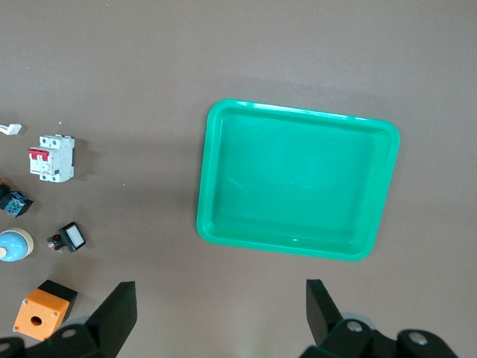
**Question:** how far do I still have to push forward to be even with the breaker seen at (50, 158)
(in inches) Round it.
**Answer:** 13

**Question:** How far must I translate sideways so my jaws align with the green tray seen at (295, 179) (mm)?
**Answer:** right 117

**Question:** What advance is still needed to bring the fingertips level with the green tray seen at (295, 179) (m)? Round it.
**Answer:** 0.38

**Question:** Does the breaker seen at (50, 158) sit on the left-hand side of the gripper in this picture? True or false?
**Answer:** true

